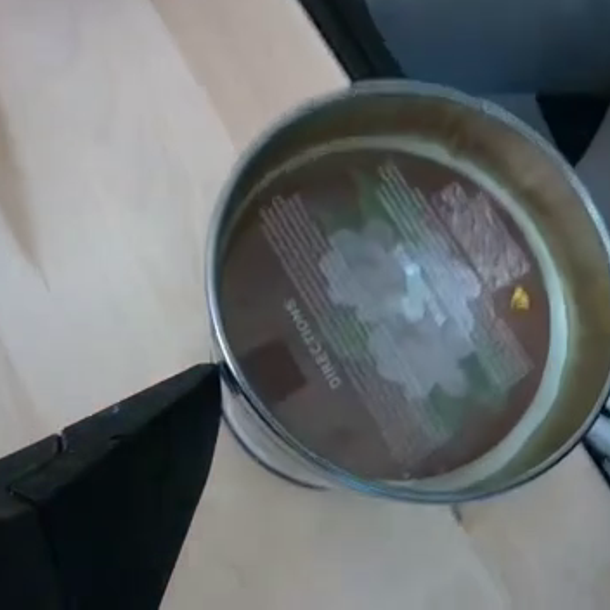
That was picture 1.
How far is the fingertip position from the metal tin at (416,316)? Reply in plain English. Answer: The separation between the fingertips and the metal tin at (416,316) measures 17 mm.
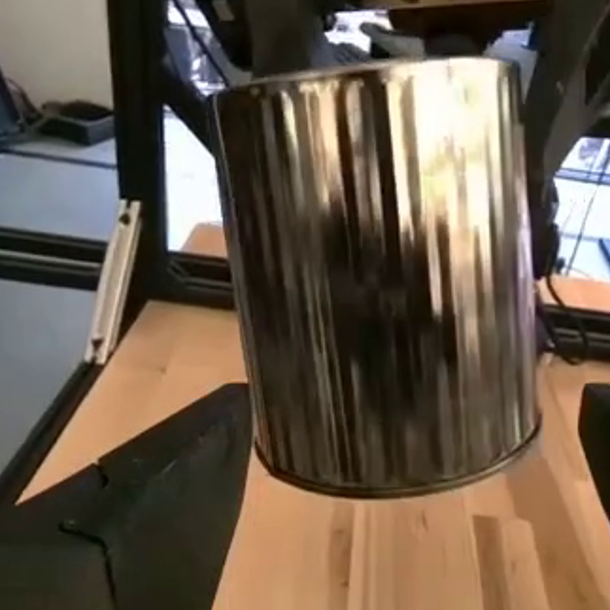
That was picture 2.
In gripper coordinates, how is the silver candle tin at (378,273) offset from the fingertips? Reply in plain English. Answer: Along the gripper's own axes, the silver candle tin at (378,273) is offset from the fingertips by 9 mm left, 22 mm up and 8 mm forward.
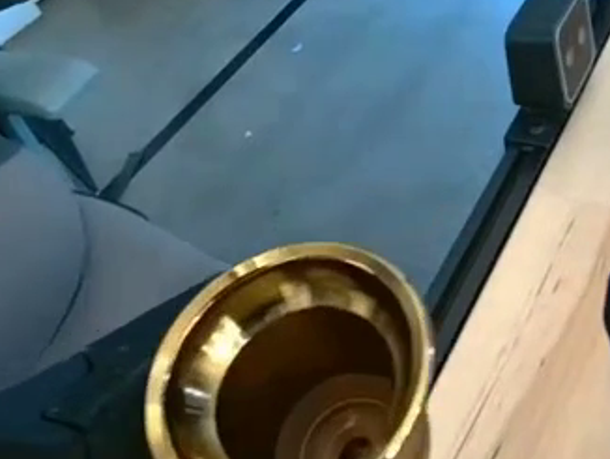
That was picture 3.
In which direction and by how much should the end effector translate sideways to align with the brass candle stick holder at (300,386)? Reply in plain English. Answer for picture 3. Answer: With respect to the gripper tips, the lateral displacement of the brass candle stick holder at (300,386) is 22 mm left.
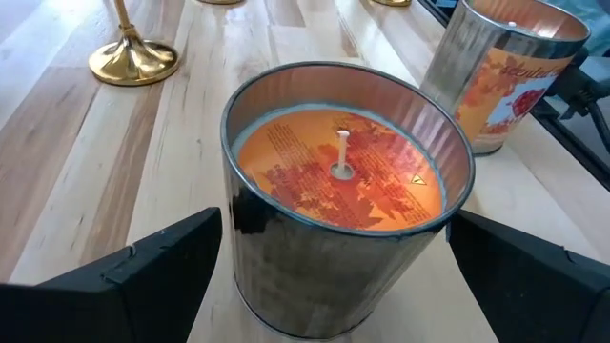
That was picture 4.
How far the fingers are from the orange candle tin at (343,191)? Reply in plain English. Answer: From the fingertips, the distance to the orange candle tin at (343,191) comes to 16 mm.
